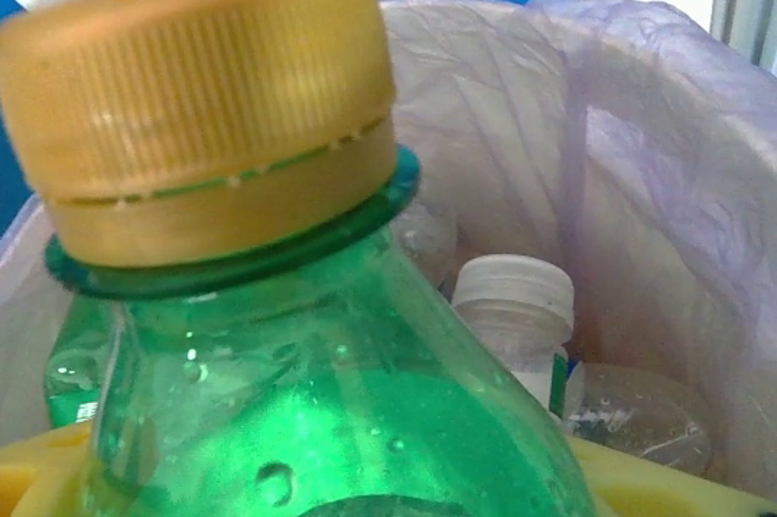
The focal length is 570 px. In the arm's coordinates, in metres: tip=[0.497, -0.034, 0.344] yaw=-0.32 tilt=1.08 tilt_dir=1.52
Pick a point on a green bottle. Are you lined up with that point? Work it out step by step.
Green bottle: pixel (335, 448)
Going straight down, the gripper lands at: (325, 448)
Offset right in the image ≈ 0.016 m
Offset up in the image ≈ -0.008 m
Image right, in the arm's axes = (cos(yaw), sin(yaw)) = (cos(-0.32), sin(-0.32)) = (0.949, -0.315)
Image up, in the arm's axes = (-sin(yaw), cos(yaw)) = (0.315, 0.949)
Move = offset right × image right + offset up × image up = 0.016 × (0.949, -0.315) + (-0.008) × (0.315, 0.949) = (0.013, -0.013) m
New position = tip + move = (0.497, -0.034) + (0.013, -0.013) = (0.510, -0.047) m
Length of the move = √(0.013² + (-0.013)²) = 0.018 m
Lined up (within 0.02 m)? 0.018 < 0.02, so yes
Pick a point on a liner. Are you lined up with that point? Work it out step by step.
Liner: pixel (639, 174)
Going straight down, the gripper lands at: (325, 448)
Offset right in the image ≈ 0.068 m
Offset up in the image ≈ 0.082 m
Image right, in the arm's axes = (cos(yaw), sin(yaw)) = (cos(-0.32), sin(-0.32)) = (0.949, -0.315)
Image up, in the arm's axes = (-sin(yaw), cos(yaw)) = (0.315, 0.949)
Move = offset right × image right + offset up × image up = 0.068 × (0.949, -0.315) + 0.082 × (0.315, 0.949) = (0.090, 0.056) m
New position = tip + move = (0.497, -0.034) + (0.090, 0.056) = (0.587, 0.022) m
Length of the move = √(0.090² + 0.056²) = 0.106 m
Lined up (within 0.02 m)? 0.106 ≥ 0.02, so no
